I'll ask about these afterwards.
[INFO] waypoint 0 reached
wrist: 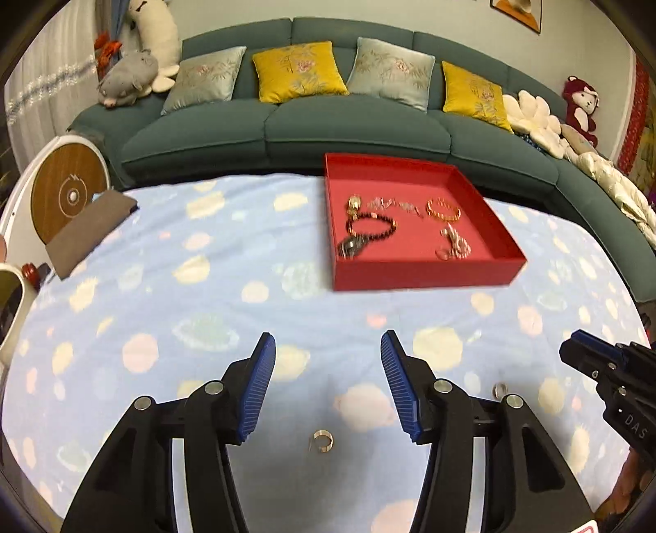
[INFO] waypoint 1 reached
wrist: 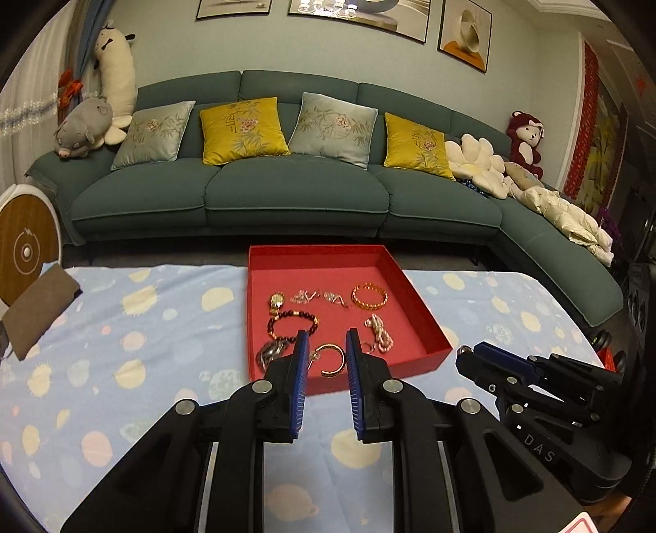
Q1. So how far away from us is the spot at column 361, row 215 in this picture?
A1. About 95.7 cm

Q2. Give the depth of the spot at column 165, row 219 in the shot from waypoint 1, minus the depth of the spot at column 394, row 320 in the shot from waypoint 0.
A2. 54.7 cm

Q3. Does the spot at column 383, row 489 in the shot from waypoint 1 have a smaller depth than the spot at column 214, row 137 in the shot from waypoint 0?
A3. Yes

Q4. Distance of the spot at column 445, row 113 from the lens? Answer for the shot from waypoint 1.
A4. About 137.6 cm

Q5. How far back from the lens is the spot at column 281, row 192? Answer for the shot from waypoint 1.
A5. About 86.4 cm

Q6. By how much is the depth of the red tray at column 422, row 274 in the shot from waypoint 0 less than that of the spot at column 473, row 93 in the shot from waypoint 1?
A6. 111.3 cm

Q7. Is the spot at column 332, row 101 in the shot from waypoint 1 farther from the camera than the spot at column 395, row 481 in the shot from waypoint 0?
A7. Yes

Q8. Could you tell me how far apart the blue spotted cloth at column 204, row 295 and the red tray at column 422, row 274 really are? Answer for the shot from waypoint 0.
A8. About 23.1 cm

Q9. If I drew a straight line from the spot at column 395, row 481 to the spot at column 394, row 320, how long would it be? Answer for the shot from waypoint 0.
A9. About 15.4 cm

